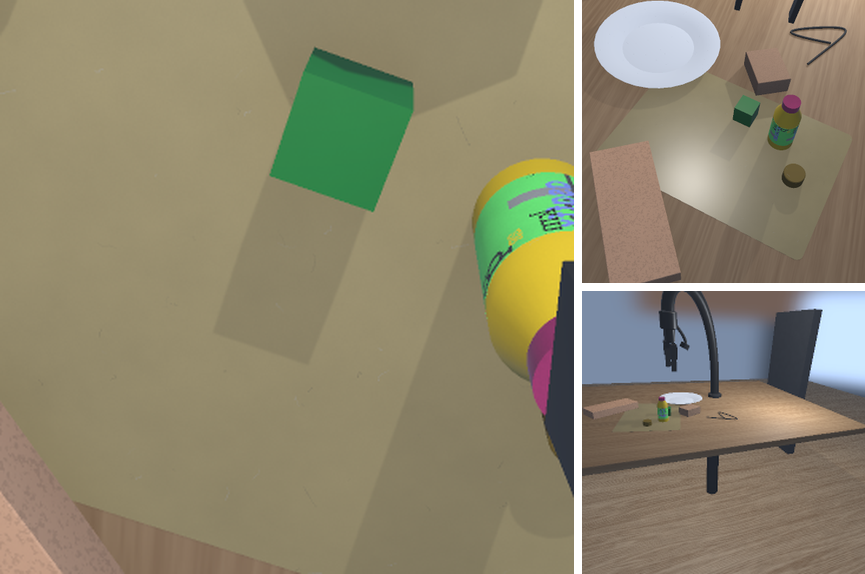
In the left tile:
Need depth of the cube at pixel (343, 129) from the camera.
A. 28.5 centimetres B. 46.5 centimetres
A.

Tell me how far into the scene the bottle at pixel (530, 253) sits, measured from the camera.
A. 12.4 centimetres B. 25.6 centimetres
B.

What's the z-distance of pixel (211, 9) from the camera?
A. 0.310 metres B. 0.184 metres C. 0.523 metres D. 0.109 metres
A.

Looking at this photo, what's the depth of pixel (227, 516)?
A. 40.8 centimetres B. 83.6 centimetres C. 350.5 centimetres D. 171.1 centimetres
A.

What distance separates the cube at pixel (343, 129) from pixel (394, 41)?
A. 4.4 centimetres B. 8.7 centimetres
A.

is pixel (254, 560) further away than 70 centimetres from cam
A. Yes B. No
B.

